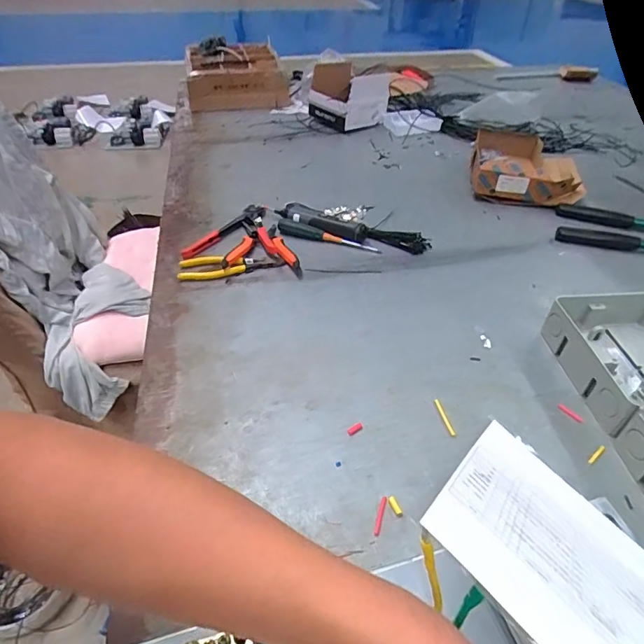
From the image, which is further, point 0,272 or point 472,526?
point 0,272

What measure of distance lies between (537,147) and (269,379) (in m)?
0.854

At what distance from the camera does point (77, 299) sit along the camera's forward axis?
2.732 feet

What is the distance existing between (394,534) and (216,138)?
3.313 ft

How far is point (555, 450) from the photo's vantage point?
0.479m

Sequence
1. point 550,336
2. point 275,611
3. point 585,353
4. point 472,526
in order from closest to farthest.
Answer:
point 275,611 < point 472,526 < point 585,353 < point 550,336

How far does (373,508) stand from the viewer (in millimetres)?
430

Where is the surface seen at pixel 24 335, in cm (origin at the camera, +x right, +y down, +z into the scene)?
(-47.1, 2.2, 71.3)

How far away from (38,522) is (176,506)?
0.205 feet

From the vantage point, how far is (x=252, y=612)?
0.218 metres

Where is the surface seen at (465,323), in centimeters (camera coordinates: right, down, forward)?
(20.3, 0.1, 63.3)

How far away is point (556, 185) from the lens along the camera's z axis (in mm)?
854

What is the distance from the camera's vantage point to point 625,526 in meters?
0.414

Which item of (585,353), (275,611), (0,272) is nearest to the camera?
(275,611)

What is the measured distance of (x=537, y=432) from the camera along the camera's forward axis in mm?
497

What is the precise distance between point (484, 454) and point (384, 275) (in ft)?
1.247

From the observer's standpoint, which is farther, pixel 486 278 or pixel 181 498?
pixel 486 278

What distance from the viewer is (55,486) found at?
22.2 cm

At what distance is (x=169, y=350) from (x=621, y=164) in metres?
1.094

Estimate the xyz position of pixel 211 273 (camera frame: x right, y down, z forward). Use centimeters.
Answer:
(-16.9, -7.4, 68.8)

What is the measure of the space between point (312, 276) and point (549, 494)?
436 millimetres

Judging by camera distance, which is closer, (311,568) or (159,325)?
(311,568)

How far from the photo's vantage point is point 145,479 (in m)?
0.234
